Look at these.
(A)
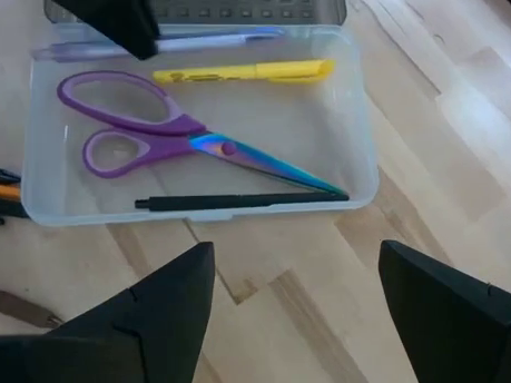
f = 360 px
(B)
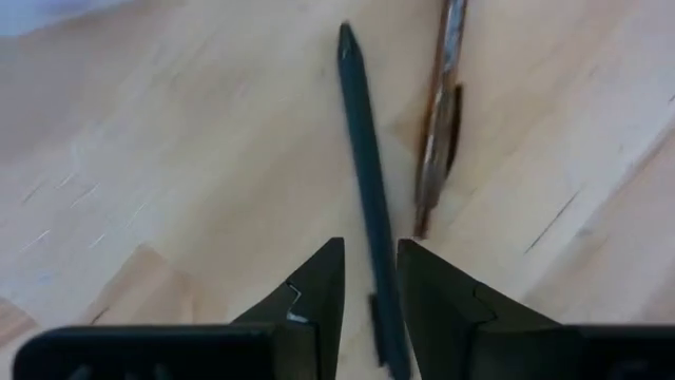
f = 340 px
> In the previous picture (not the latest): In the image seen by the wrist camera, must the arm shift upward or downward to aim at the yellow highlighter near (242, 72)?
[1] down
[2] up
[2] up
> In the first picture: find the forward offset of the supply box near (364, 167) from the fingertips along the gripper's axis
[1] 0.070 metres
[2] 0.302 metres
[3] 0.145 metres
[3] 0.145 metres
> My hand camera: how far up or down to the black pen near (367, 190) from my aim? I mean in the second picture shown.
0.012 metres up
